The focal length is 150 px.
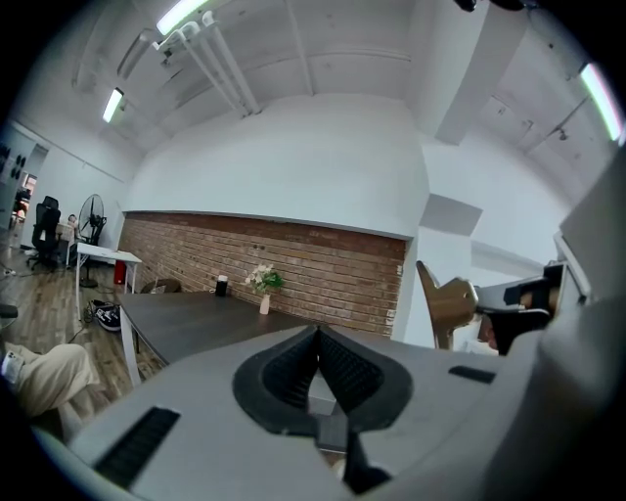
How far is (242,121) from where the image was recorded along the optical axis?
135.5 centimetres

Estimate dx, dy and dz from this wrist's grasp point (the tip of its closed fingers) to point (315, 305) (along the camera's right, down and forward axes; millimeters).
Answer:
(-4, 332, 894)

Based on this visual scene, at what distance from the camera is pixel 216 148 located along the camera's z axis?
4.367 ft

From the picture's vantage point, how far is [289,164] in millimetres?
1087

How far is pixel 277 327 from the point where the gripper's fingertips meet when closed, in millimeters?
758

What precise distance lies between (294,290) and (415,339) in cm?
84.5

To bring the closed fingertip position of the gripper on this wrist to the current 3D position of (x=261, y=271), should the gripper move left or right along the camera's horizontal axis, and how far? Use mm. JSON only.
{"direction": "left", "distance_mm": 336}

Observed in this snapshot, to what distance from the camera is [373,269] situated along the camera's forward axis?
3.224 feet

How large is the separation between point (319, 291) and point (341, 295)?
15.9 cm

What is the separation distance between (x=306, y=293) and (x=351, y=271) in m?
0.352

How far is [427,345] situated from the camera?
2.179 ft

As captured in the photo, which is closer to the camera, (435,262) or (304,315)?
(435,262)

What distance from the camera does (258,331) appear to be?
641mm

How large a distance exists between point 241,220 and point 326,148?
957mm

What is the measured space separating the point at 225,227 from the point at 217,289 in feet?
1.894

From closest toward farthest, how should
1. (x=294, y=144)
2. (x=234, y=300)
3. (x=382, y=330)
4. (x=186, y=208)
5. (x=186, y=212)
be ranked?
(x=382, y=330) → (x=234, y=300) → (x=294, y=144) → (x=186, y=208) → (x=186, y=212)

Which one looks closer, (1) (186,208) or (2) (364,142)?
(2) (364,142)

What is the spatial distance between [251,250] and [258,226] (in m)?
0.205

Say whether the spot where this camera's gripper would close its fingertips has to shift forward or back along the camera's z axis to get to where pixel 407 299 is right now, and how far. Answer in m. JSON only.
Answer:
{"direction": "forward", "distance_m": 0.680}

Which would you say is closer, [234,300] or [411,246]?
[411,246]

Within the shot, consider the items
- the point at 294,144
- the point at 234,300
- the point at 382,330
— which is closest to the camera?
the point at 382,330

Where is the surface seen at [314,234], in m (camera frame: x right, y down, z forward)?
(-0.003, -0.126, 1.094)

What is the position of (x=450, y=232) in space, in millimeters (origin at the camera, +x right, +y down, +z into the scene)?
(862, -120, 742)

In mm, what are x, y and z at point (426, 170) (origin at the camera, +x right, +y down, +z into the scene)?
(662, -477, 686)

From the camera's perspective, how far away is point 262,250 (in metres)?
1.145

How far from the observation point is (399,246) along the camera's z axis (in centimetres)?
97.6

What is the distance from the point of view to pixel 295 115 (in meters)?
1.208
